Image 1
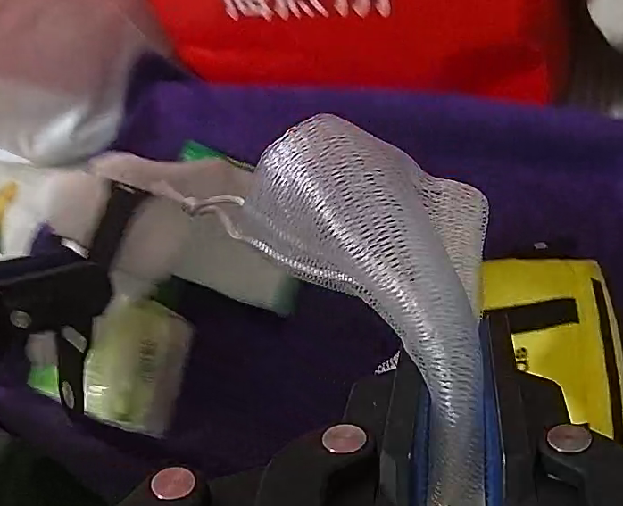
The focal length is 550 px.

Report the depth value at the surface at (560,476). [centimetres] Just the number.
6.8

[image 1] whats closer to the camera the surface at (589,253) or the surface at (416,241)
surface at (416,241)

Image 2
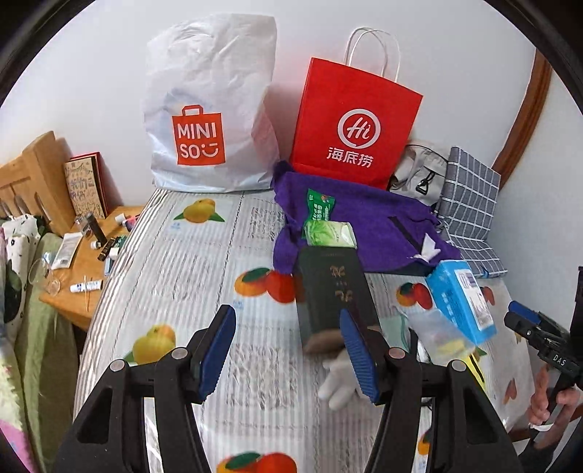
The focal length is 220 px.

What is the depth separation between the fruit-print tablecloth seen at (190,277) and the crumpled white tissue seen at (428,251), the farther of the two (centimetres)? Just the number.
9.3

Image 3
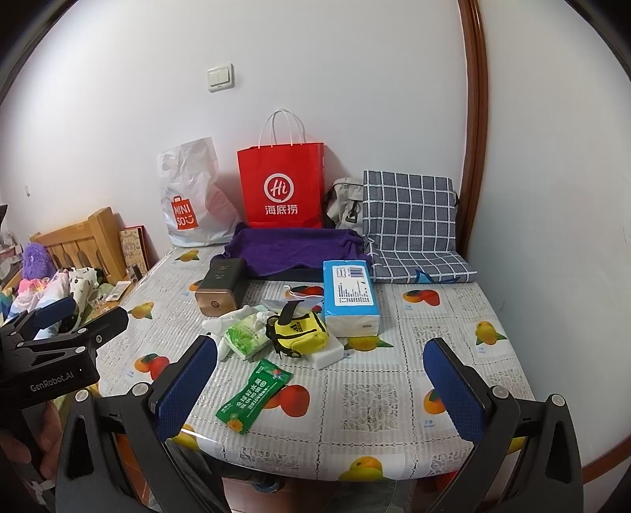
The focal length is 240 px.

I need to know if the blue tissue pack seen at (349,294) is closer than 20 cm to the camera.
no

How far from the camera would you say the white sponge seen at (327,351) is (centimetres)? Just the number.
34.0

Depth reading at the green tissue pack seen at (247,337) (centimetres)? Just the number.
36.3

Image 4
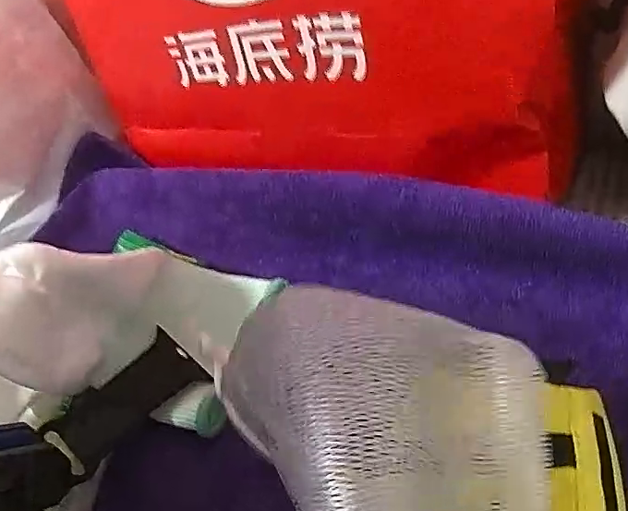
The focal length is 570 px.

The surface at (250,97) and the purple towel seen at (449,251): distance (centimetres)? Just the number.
10.7

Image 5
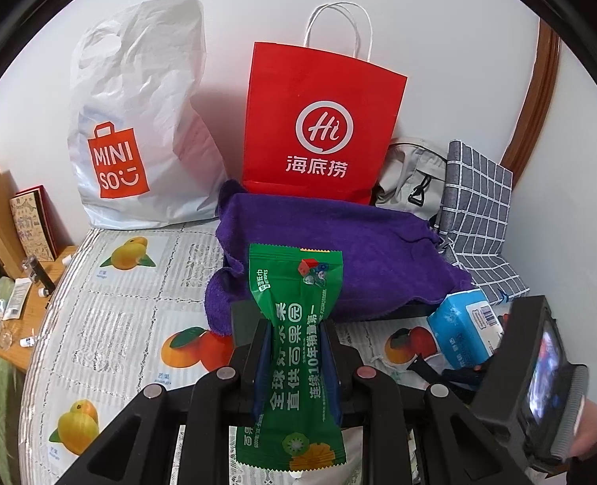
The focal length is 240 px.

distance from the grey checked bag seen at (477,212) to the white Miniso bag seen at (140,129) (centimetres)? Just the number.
55.3

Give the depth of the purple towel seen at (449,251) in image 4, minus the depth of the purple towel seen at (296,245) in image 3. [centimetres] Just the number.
-45.6

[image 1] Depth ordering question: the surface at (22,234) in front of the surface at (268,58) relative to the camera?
no

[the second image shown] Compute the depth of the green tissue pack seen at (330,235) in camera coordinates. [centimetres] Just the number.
33.5

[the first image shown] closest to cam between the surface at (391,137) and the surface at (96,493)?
surface at (96,493)

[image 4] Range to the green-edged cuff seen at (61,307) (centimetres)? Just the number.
18.1

